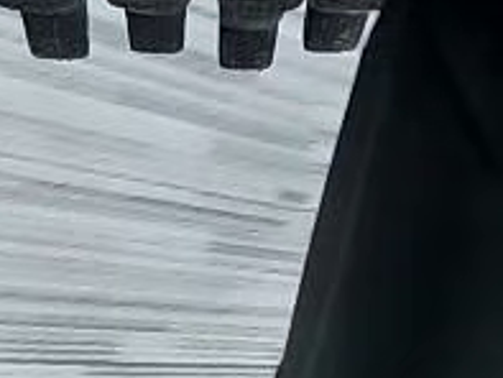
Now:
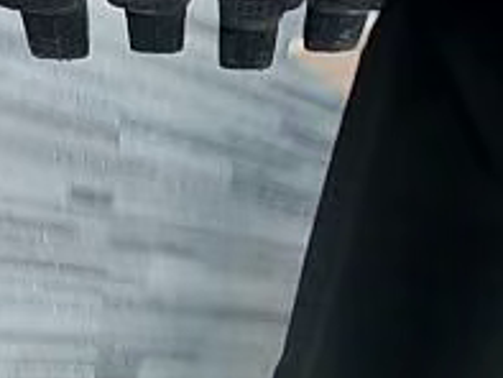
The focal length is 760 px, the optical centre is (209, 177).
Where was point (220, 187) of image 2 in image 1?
hidden
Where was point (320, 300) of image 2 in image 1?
on the gripper
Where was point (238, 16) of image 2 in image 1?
on the gripper
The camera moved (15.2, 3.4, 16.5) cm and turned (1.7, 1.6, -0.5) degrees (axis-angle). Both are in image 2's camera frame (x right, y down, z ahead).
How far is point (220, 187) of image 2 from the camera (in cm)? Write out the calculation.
In image 1: hidden, so can't triangulate
Depth by eye ≈ 84.7 cm
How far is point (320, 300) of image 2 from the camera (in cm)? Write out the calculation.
In image 1: it moves with the camera, so can't triangulate
Depth by eye ≈ 6.1 cm
